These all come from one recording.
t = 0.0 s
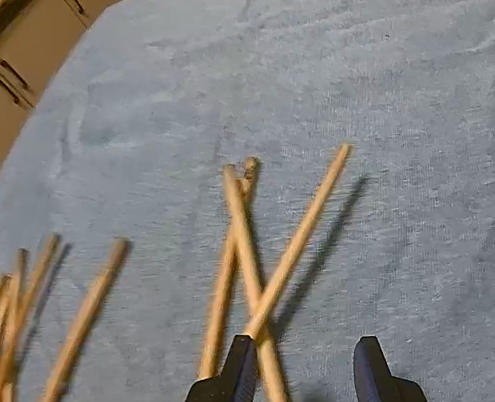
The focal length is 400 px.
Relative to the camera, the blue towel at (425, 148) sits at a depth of 18.3 cm.
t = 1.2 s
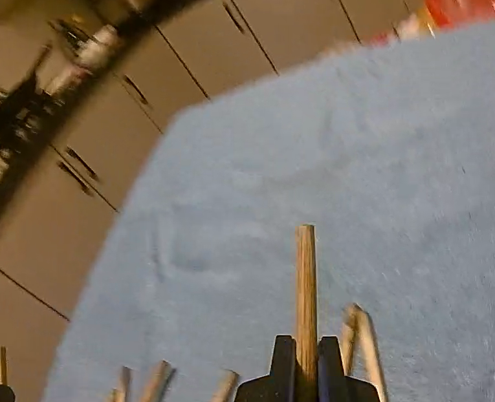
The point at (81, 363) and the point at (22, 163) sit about 82.8 cm from each other.
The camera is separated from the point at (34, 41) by 156.5 cm.
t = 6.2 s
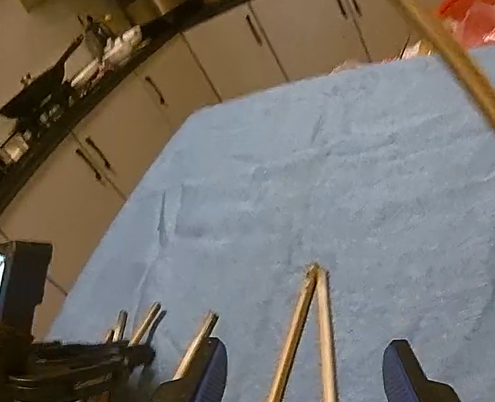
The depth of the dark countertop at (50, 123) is 118.7 cm.
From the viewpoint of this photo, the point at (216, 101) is 179.9 cm away.
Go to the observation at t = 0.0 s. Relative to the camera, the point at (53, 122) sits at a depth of 37.8 cm.
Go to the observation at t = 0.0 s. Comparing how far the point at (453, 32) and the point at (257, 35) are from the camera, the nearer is the point at (453, 32).
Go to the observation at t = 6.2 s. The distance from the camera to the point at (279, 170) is 42.9 cm.
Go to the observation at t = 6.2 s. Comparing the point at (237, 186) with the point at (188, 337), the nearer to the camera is the point at (188, 337).
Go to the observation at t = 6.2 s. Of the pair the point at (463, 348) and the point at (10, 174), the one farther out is the point at (10, 174).
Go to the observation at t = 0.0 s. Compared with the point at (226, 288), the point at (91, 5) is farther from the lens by 106.7 cm.
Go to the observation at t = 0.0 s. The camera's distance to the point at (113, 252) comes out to 23.1 cm.
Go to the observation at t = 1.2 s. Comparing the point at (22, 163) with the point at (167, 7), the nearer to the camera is the point at (22, 163).
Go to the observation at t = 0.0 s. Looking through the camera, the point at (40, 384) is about 20.8 cm away.
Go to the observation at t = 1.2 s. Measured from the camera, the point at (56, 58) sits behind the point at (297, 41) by 23.5 cm.
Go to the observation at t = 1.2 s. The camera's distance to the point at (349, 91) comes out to 41.2 cm.
